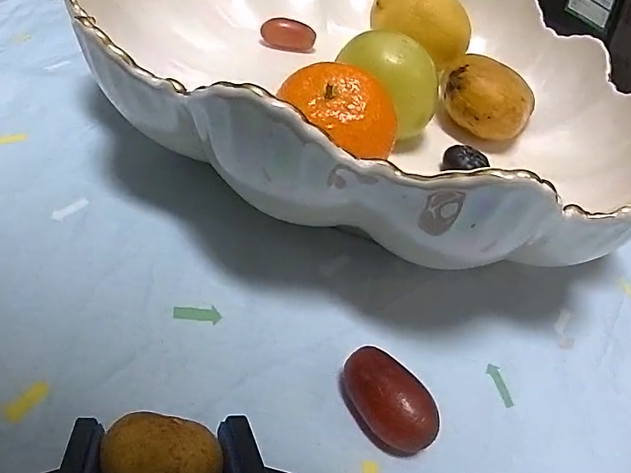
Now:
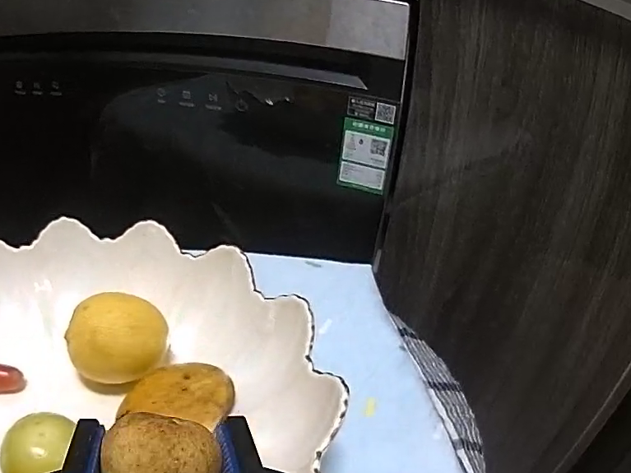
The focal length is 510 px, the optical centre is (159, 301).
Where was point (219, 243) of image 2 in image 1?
hidden
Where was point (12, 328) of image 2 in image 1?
[293, 2]
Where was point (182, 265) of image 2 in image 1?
out of view
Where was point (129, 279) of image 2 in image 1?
out of view
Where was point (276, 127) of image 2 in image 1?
out of view
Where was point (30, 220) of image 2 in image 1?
out of view
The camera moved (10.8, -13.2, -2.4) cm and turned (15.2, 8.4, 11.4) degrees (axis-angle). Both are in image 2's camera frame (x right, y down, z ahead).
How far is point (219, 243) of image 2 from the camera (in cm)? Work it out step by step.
Match in image 1: hidden, so can't triangulate
Estimated depth ~ 54.3 cm
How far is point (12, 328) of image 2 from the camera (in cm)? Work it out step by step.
Match in image 1: (293, 2)
Lens distortion: too large to triangulate
Estimated depth ~ 33.2 cm
